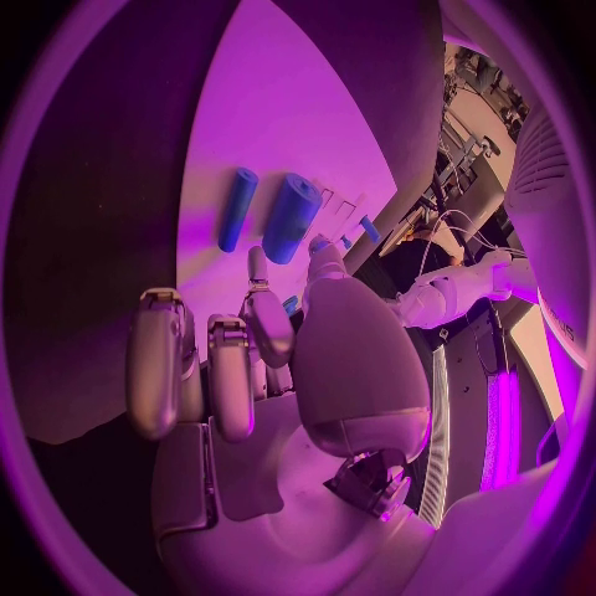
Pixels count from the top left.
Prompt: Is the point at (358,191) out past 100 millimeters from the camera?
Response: Yes

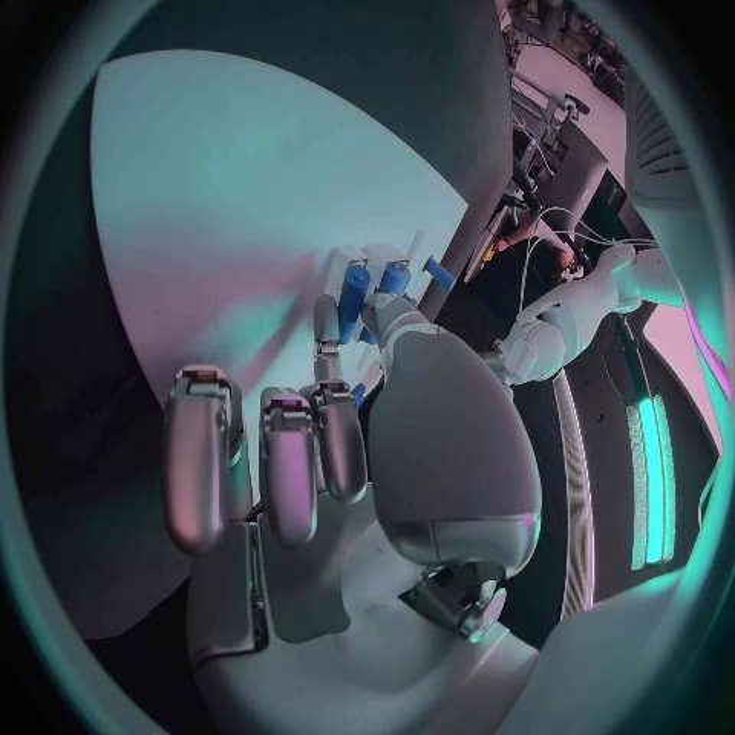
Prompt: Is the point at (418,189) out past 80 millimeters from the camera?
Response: Yes

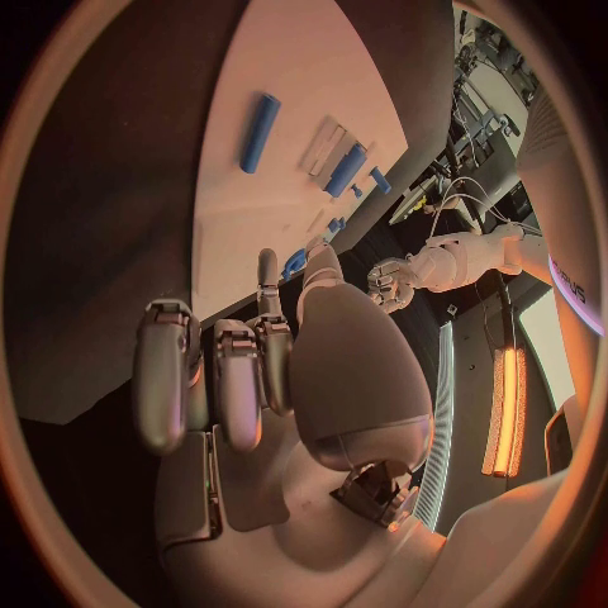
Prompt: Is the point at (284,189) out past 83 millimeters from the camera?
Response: Yes

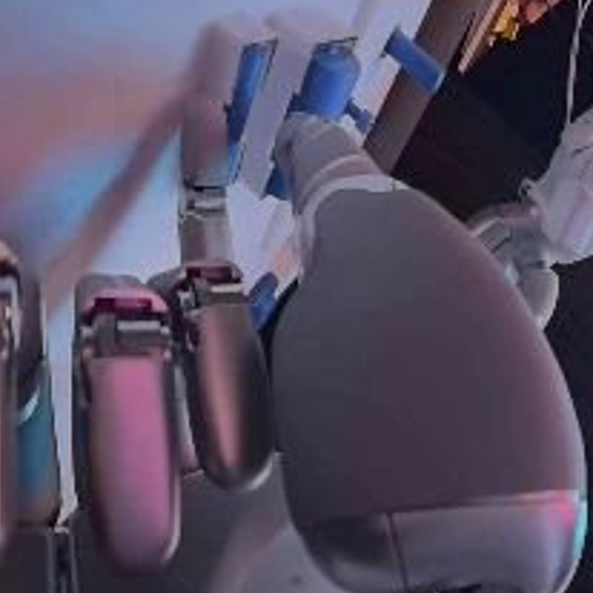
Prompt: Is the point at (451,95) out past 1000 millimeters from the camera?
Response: Yes

